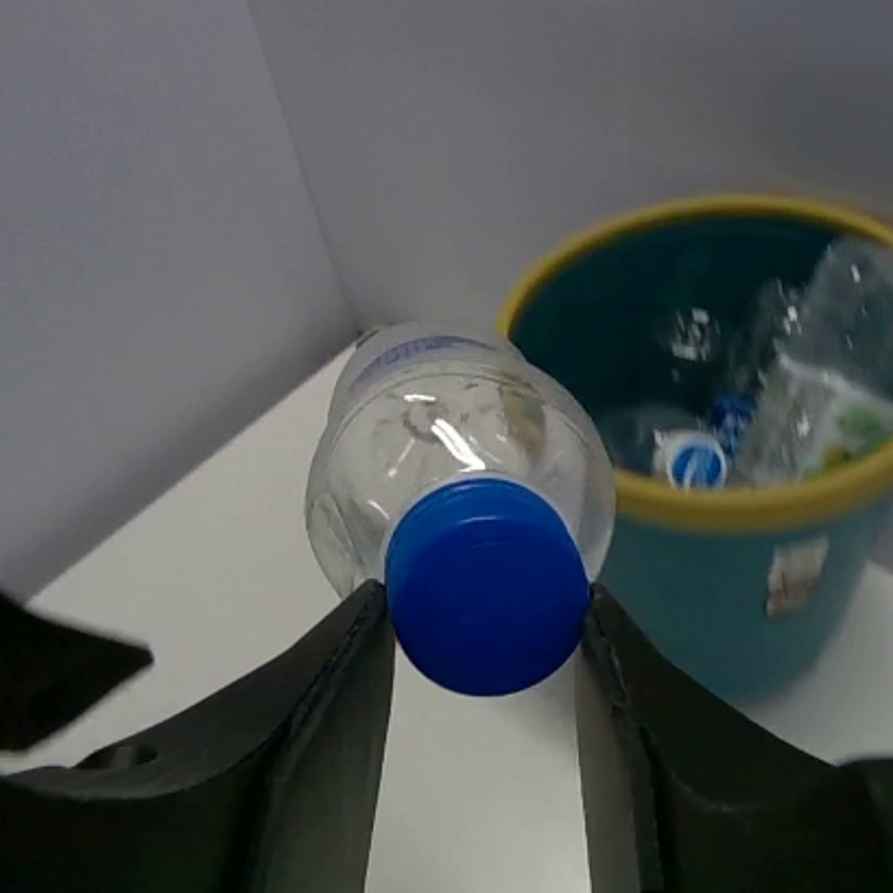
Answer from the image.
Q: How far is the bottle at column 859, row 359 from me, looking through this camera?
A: Its depth is about 43 cm.
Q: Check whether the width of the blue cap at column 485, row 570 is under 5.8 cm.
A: yes
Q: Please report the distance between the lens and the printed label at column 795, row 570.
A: 46 cm, roughly.
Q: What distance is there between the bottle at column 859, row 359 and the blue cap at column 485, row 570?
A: That's roughly 36 cm.
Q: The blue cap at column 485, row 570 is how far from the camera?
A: Looks like 13 cm.
